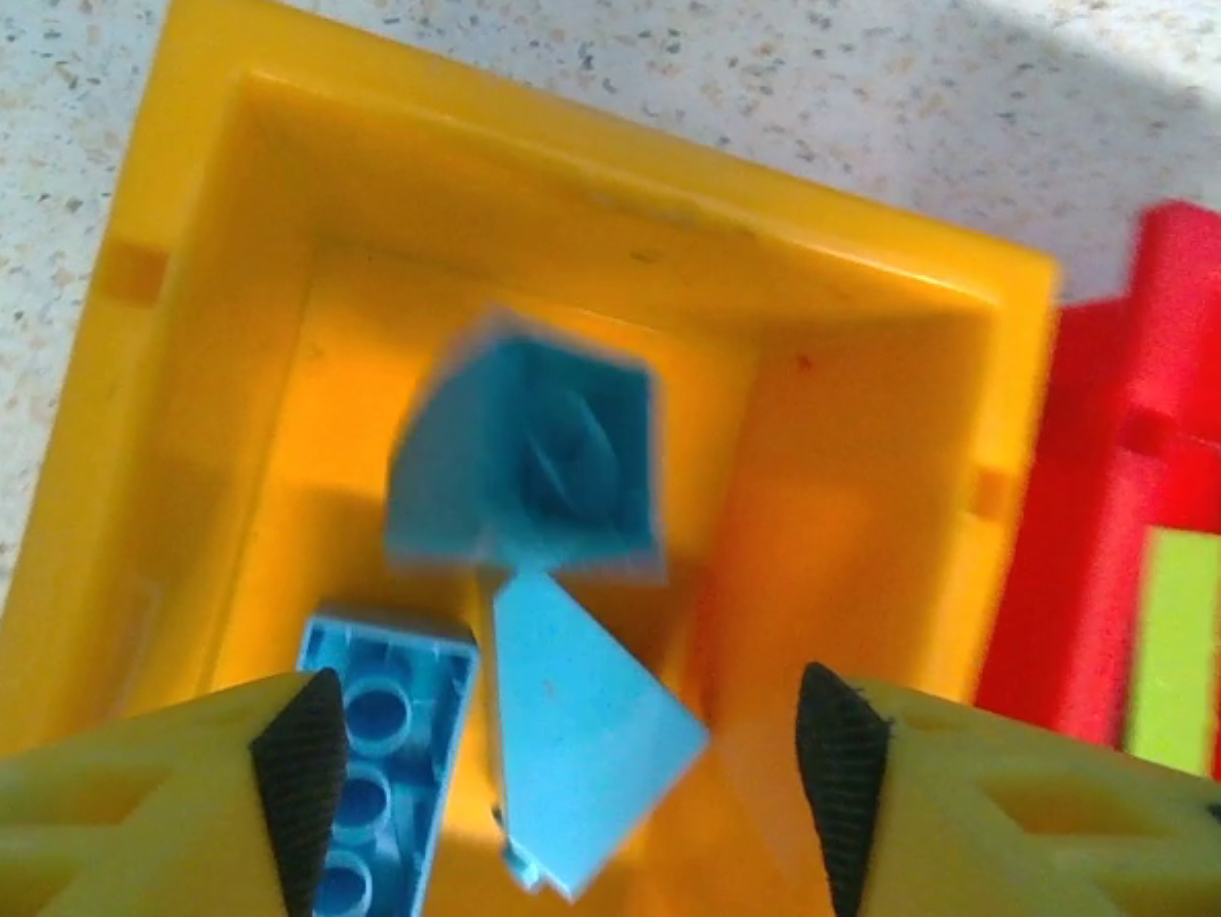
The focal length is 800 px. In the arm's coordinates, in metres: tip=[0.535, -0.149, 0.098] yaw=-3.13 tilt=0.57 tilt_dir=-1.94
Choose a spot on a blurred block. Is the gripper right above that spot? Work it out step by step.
Blurred block: pixel (533, 455)
Going straight down, the gripper lands at: (513, 632)
Gap right in the picture ≈ 0.001 m
Gap up in the picture ≈ 0.031 m
Picture right, in the arm's axes = (cos(yaw), sin(yaw)) = (cos(-3.13), sin(-3.13)) = (-1.000, -0.012)
Picture up, in the arm's axes = (-sin(yaw), cos(yaw)) = (0.012, -1.000)
Move = gap right × picture right + gap up × picture up = 0.001 × (-1.000, -0.012) + 0.031 × (0.012, -1.000) = (-0.001, -0.031) m
Goal = tip + move = (0.535, -0.149) + (-0.001, -0.031) = (0.534, -0.180) m
Distance to move = √((-0.001)² + (-0.031)²) = 0.031 m
Lined up (within 0.02 m)? 0.031 ≥ 0.02, so no
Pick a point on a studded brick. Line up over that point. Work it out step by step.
Studded brick: pixel (383, 722)
Going straight down, the gripper lands at: (513, 632)
Gap right in the picture ≈ -0.022 m
Gap up in the picture ≈ -0.018 m
Picture right, in the arm's axes = (cos(yaw), sin(yaw)) = (cos(-3.13), sin(-3.13)) = (-1.000, -0.012)
Picture up, in the arm's axes = (-sin(yaw), cos(yaw)) = (0.012, -1.000)
Move = gap right × picture right + gap up × picture up = -0.022 × (-1.000, -0.012) + (-0.018) × (0.012, -1.000) = (0.022, 0.018) m
Goal = tip + move = (0.535, -0.149) + (0.022, 0.018) = (0.557, -0.131) m
Distance to move = √(0.022² + 0.018²) = 0.028 m
Lined up before the move (within 0.02 m)? 0.028 ≥ 0.02, so no
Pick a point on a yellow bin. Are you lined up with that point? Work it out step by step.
Yellow bin: pixel (173, 301)
Going straight down, the gripper lands at: (513, 632)
Gap right in the picture ≈ -0.046 m
Gap up in the picture ≈ 0.048 m
Picture right, in the arm's axes = (cos(yaw), sin(yaw)) = (cos(-3.13), sin(-3.13)) = (-1.000, -0.012)
Picture up, in the arm's axes = (-sin(yaw), cos(yaw)) = (0.012, -1.000)
Move = gap right × picture right + gap up × picture up = -0.046 × (-1.000, -0.012) + 0.048 × (0.012, -1.000) = (0.047, -0.047) m
Goal = tip + move = (0.535, -0.149) + (0.047, -0.047) = (0.582, -0.196) m
Distance to move = √(0.047² + (-0.047)²) = 0.066 m
Lined up (within 0.02 m)? 0.066 ≥ 0.02, so no
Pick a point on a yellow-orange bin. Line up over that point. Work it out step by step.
Yellow-orange bin: pixel (214, 280)
Going straight down, the gripper lands at: (513, 632)
Gap right in the picture ≈ -0.043 m
Gap up in the picture ≈ 0.053 m
Picture right, in the arm's axes = (cos(yaw), sin(yaw)) = (cos(-3.13), sin(-3.13)) = (-1.000, -0.012)
Picture up, in the arm's axes = (-sin(yaw), cos(yaw)) = (0.012, -1.000)
Move = gap right × picture right + gap up × picture up = -0.043 × (-1.000, -0.012) + 0.053 × (0.012, -1.000) = (0.044, -0.052) m
Goal = tip + move = (0.535, -0.149) + (0.044, -0.052) = (0.579, -0.201) m
Distance to move = √(0.044² + (-0.052)²) = 0.068 m
Lined up before the move (within 0.02 m)? 0.068 ≥ 0.02, so no
